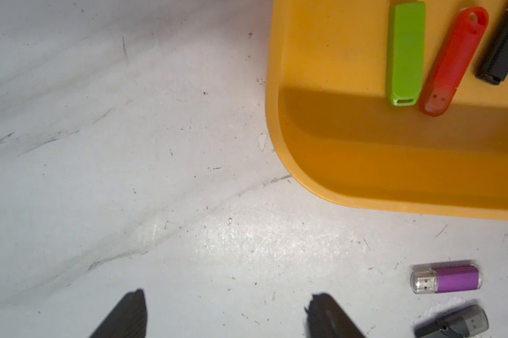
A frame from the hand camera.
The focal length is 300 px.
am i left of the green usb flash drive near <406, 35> yes
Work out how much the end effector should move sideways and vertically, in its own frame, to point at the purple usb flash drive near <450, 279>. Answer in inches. 6.4 inches to the right, 3.8 inches down
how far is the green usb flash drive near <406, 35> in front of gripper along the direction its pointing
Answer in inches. 5.0 inches
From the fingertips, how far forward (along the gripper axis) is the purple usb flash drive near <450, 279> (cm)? 9.2 centimetres
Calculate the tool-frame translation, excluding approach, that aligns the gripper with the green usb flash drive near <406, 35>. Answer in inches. 4.2 inches to the right, 2.4 inches up
